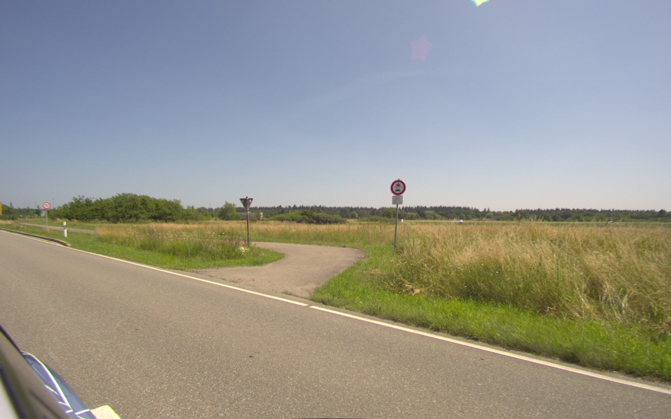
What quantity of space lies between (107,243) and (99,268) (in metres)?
9.85

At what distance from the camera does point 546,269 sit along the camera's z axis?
613cm

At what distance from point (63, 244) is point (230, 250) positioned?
40.9 ft

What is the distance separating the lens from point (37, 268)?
10.3 m

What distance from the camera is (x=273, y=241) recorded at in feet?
72.5

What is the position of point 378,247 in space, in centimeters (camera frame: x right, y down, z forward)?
(231, 183, 1671)

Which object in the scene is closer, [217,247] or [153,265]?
[153,265]

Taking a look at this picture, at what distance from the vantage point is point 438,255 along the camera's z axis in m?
8.41

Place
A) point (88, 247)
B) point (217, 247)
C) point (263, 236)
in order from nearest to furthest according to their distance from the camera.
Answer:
1. point (217, 247)
2. point (88, 247)
3. point (263, 236)

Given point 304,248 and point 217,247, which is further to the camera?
point 304,248

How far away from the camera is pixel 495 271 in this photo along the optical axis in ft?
21.2

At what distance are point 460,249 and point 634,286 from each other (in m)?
3.13

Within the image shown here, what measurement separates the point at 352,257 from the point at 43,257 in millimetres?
11664

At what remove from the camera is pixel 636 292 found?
18.8 ft

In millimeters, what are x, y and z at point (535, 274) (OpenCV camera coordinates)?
(3871, 1222, 6578)

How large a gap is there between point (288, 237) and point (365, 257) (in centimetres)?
992

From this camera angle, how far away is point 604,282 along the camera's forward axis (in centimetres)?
608

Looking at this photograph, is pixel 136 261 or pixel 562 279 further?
pixel 136 261

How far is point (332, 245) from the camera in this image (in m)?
18.4

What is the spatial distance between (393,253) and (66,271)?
33.5 ft

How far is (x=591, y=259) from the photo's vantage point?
768cm

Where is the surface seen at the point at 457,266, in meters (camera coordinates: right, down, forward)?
(2.60, 1.16, 7.12)

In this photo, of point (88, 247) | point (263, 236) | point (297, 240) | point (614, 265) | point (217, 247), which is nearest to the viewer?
point (614, 265)
